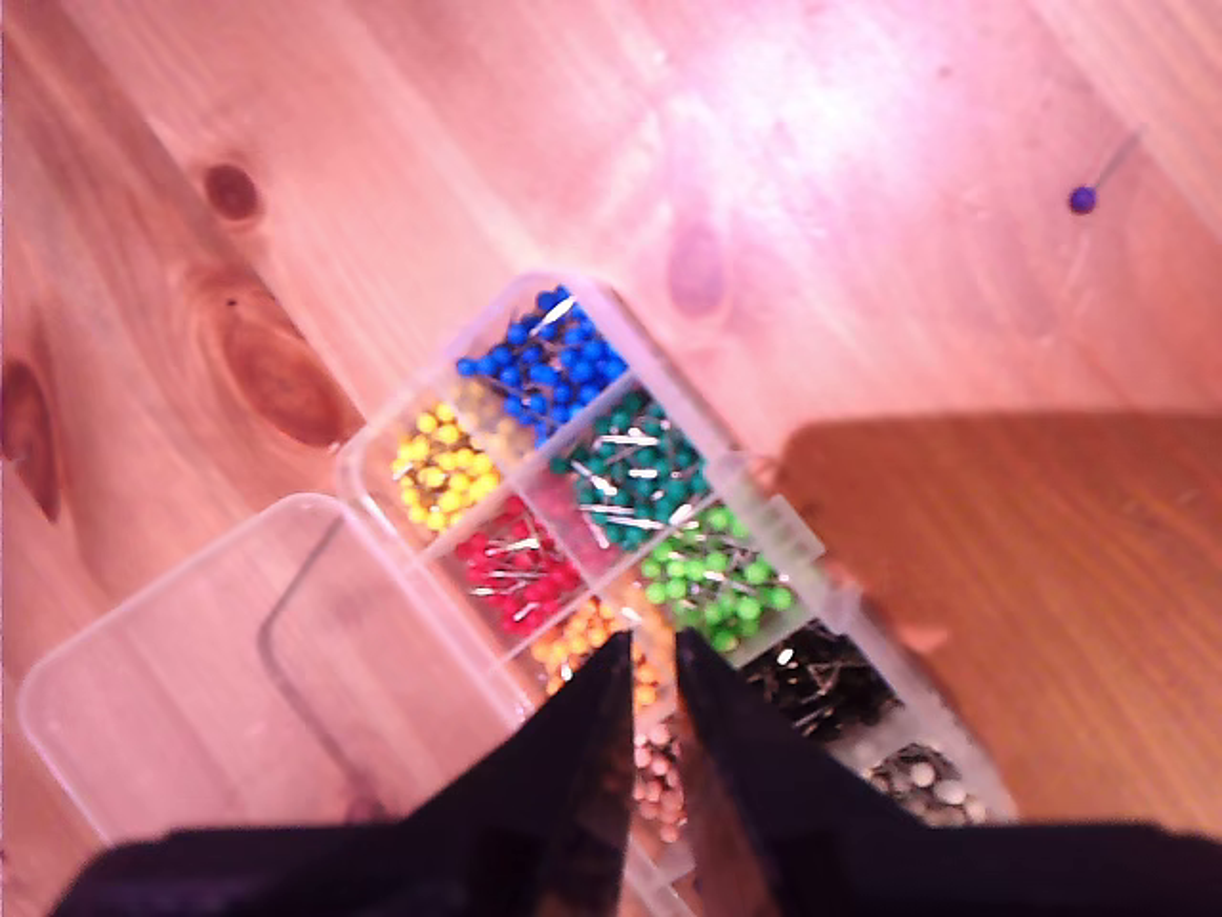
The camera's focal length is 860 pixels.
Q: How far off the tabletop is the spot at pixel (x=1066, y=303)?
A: About 0.0 cm.
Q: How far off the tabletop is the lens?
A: About 15.2 cm.
